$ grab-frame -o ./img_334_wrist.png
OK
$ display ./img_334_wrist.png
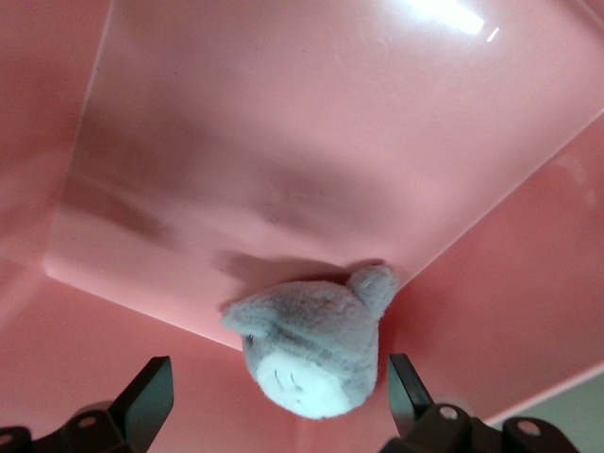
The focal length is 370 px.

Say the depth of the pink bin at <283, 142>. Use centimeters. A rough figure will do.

19cm

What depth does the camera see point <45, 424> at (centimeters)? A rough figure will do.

21cm

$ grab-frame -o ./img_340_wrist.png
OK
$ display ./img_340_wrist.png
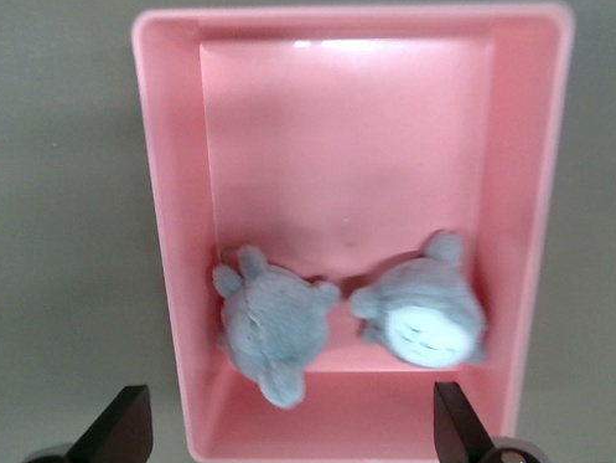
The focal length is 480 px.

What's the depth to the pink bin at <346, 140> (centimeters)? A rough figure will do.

37cm

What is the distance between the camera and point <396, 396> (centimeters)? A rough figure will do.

42cm

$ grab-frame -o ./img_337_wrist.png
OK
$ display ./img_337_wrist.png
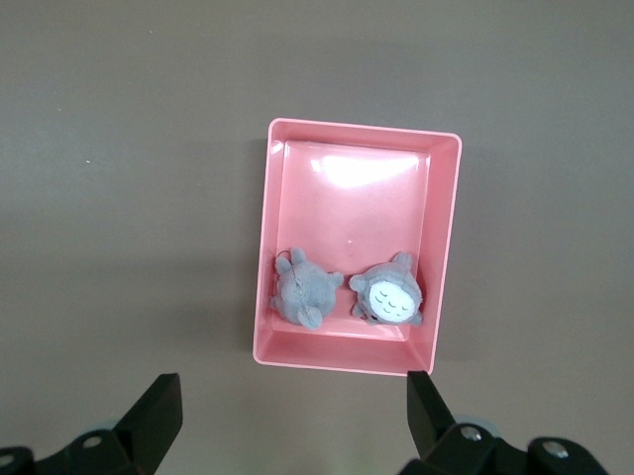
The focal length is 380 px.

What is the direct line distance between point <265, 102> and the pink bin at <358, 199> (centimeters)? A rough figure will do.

20cm

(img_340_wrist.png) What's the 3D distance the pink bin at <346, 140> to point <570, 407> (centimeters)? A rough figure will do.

34cm

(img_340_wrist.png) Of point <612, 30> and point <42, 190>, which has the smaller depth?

point <612, 30>

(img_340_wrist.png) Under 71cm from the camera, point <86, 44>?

yes

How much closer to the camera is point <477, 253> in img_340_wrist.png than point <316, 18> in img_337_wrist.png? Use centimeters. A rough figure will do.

15cm

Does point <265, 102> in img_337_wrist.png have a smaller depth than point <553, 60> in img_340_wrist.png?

no

